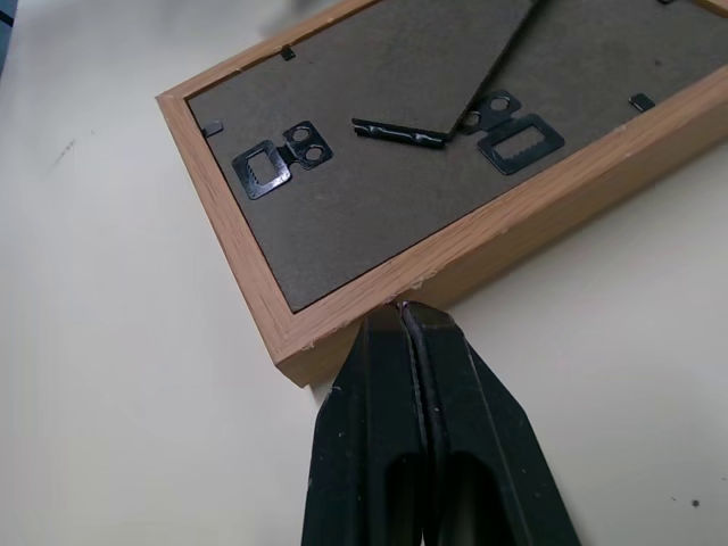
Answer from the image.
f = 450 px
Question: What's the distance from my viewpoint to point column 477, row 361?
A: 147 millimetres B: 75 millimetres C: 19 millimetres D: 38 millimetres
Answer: B

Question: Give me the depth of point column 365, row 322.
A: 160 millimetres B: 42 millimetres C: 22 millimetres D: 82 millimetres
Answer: D

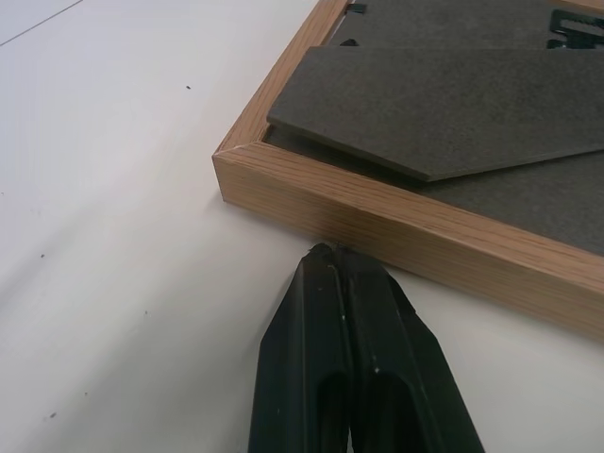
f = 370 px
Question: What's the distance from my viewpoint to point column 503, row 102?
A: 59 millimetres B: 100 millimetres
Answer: B

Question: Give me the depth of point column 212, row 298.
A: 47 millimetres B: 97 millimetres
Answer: B

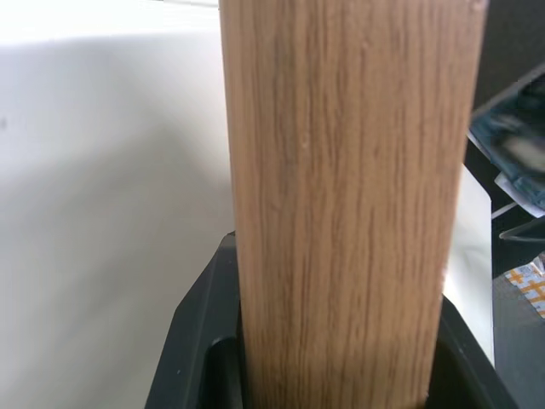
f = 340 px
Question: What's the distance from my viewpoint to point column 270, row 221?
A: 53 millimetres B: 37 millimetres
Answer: A

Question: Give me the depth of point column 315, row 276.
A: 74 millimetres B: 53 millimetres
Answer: B

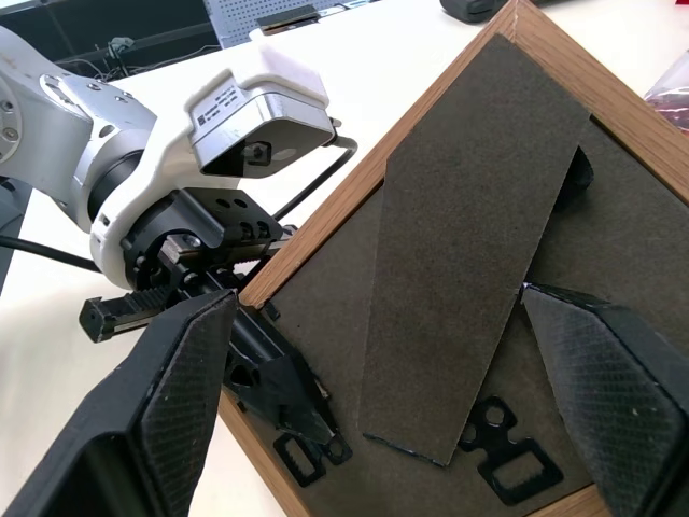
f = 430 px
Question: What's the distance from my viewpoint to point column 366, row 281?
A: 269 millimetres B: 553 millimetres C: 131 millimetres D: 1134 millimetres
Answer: C

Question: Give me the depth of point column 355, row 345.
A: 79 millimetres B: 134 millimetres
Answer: B

